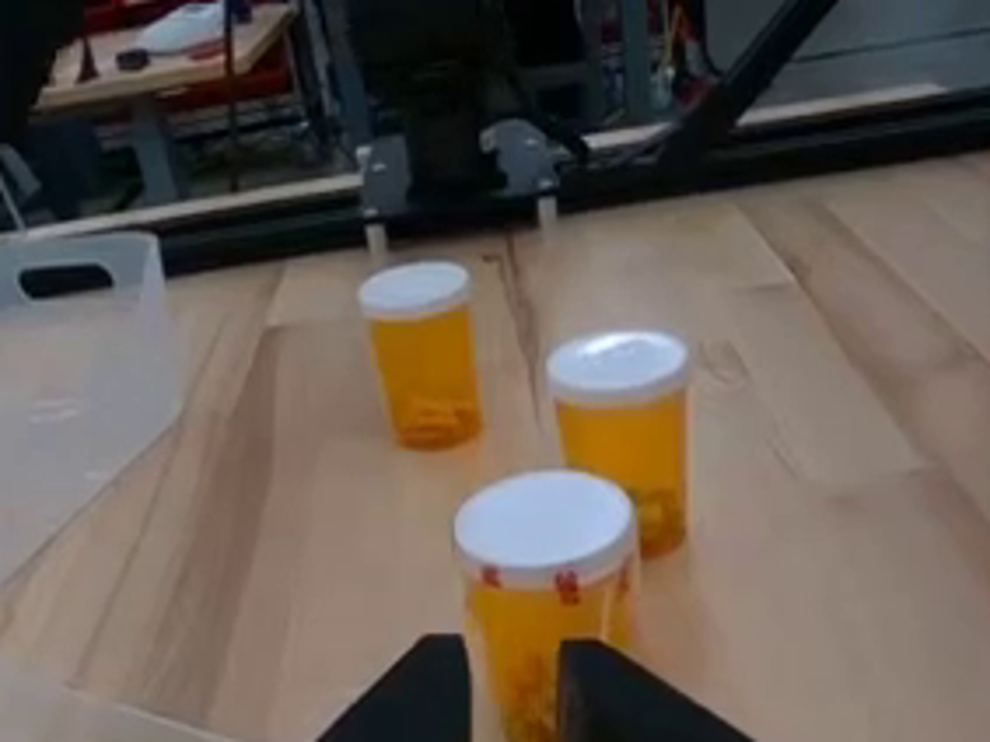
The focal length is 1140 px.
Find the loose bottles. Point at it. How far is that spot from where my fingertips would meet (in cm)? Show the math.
Where the fingertips would meet: at (533, 704), depth ~ 11.0 cm
Loose bottles: at (543, 579), depth ~ 27.5 cm
Forward = object depth - fingertip depth = 27.5 - 11.0 = 16.5 cm
Right of the fingertips ~ 1.8 cm
Down from the fingertips ~ -0.1 cm
Straight-line distance = sqrt(forward**2 + right**2 + down**2) = sqrt(16.5**2 + 1.8**2 + (-0.1)**2) = 16.6 cm
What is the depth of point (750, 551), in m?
0.376
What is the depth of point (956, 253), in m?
0.567
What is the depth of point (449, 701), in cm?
9.0
